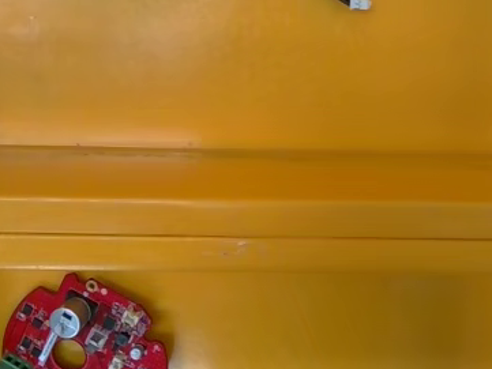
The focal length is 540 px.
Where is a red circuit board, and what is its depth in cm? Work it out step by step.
Pixel: (116, 324)
Endpoints: (4, 336), (166, 362)
Size in pixels = √((166 − 4)² + (362 − 336)²) = 164 px
Physical size ≈ 9.0 cm
Depth = focal length × physical size ÷ size in pixels = 540 × 9.0 ÷ 164 = 29.6 cm
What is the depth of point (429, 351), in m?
0.297
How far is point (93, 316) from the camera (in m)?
0.277
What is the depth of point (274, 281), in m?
0.283
